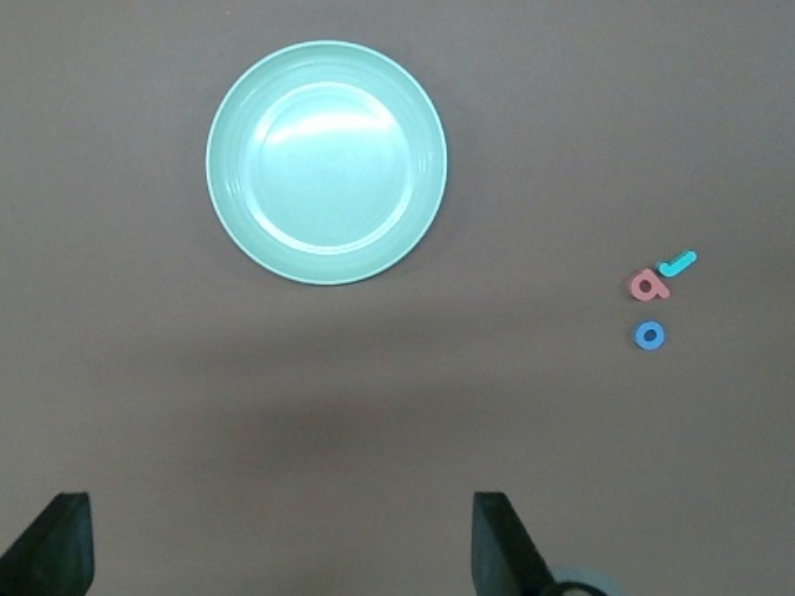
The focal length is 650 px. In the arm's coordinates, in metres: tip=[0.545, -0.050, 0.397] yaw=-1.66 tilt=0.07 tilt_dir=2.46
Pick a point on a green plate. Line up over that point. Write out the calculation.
Green plate: pixel (325, 155)
Going straight down, the gripper lands at: (331, 271)
Error right in the picture ≈ -0.004 m
Error up in the picture ≈ 0.097 m
Picture right, in the arm's axes = (cos(yaw), sin(yaw)) = (cos(-1.66), sin(-1.66)) = (-0.089, -0.996)
Picture up, in the arm's axes = (-sin(yaw), cos(yaw)) = (0.996, -0.089)
Move = error right × picture right + error up × picture up = -0.004 × (-0.089, -0.996) + 0.097 × (0.996, -0.089) = (0.097, -0.005) m
Target = tip + move = (0.545, -0.050) + (0.097, -0.005) = (0.642, -0.055) m
Length of the move = √(0.097² + (-0.005)²) = 0.097 m
Lined up before the move (within 0.02 m)? 0.097 ≥ 0.02, so no
